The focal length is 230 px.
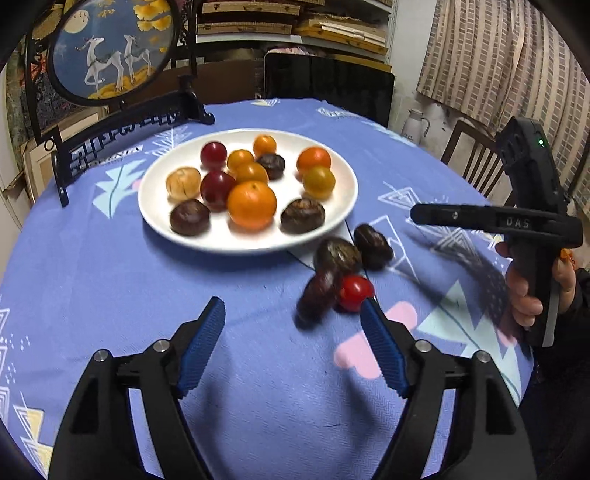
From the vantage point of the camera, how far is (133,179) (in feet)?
0.92

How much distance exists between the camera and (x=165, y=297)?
16.2cm

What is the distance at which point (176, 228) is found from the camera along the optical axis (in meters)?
0.19

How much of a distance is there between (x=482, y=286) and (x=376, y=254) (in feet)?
0.51

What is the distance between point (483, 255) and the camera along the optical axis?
22.7 centimetres

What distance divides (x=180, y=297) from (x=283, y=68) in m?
1.25

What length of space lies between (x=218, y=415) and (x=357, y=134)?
0.53m

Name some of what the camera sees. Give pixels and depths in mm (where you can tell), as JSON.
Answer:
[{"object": "big orange", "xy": [252, 204], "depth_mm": 192}, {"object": "small red tomato", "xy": [355, 292], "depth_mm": 156}, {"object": "white kettle", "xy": [415, 127], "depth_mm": 1187}, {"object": "white plate", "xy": [162, 222]}, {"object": "black stand", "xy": [111, 48]}, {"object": "wooden chair", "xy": [472, 155], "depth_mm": 595}]

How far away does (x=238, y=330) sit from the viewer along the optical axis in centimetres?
15.3

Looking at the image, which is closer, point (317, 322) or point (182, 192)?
point (317, 322)

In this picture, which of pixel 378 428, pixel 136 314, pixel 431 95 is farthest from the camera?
pixel 431 95

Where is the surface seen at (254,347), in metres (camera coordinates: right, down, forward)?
(-0.026, 0.073, 0.145)

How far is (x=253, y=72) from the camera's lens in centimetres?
97.1

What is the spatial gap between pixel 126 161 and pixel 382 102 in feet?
5.40

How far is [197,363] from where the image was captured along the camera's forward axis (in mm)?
76

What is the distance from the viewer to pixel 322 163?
0.26 meters

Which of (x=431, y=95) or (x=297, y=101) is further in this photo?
(x=431, y=95)

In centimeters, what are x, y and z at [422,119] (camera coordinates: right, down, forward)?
(86.8, -82.0, 116.2)
